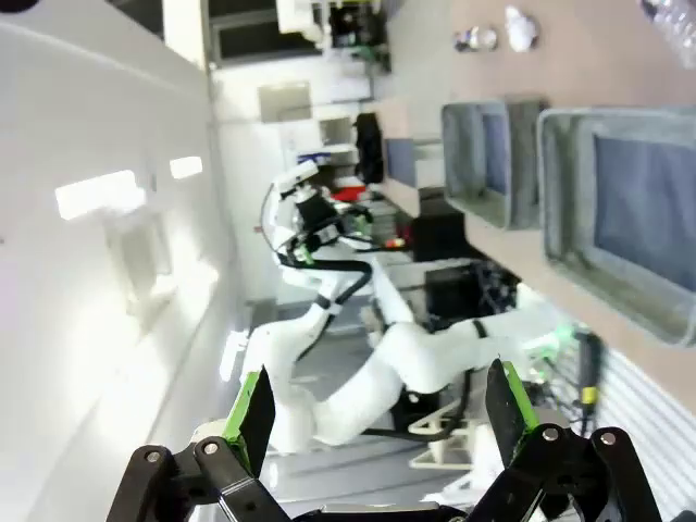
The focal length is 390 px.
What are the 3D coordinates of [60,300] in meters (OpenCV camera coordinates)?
(-1.537, 0.163, 1.759)

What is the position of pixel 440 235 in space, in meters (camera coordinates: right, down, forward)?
(0.487, -0.180, 2.008)

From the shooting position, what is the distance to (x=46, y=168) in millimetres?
1689

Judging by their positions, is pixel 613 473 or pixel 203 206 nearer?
pixel 613 473

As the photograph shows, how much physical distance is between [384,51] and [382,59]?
0.401 ft

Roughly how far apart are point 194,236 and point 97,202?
2157 millimetres

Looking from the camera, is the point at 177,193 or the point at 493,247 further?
the point at 177,193

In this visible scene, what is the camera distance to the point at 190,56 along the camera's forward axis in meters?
5.46

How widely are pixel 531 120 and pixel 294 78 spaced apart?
6378 mm

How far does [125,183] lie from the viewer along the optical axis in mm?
2743

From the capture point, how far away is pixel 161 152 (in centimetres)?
361.2

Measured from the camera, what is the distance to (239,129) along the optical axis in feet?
20.38

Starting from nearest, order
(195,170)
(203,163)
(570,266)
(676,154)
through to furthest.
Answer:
(676,154)
(570,266)
(195,170)
(203,163)

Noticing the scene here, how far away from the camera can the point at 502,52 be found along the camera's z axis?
2.061 ft

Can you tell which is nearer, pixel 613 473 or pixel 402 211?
pixel 613 473

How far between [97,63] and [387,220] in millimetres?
2365

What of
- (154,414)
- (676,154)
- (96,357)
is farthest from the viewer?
(154,414)

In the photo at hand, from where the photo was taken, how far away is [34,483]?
47.28 inches

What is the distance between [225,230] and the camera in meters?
6.12

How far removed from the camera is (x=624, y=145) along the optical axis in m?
0.39

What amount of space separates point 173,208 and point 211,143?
7.962 feet

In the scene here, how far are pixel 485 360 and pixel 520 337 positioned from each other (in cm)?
9.8

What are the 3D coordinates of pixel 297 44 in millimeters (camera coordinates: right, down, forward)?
(-814, -3786, 5914)
